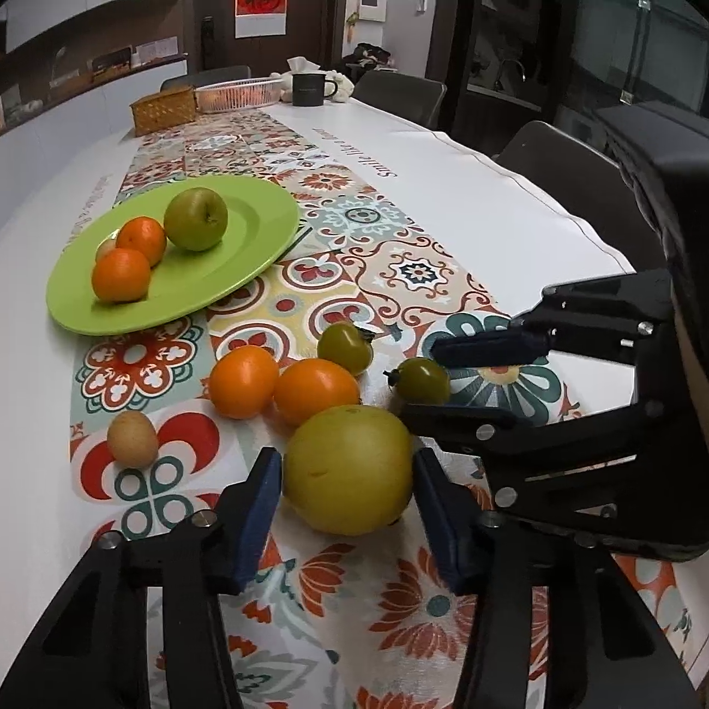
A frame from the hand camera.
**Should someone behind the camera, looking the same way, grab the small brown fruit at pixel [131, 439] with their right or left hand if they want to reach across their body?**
Right.

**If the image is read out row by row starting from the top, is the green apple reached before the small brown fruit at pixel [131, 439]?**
Yes.

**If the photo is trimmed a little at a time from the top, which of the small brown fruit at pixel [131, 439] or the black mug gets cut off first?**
The black mug.

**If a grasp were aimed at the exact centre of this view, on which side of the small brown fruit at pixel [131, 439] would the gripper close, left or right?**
Right.

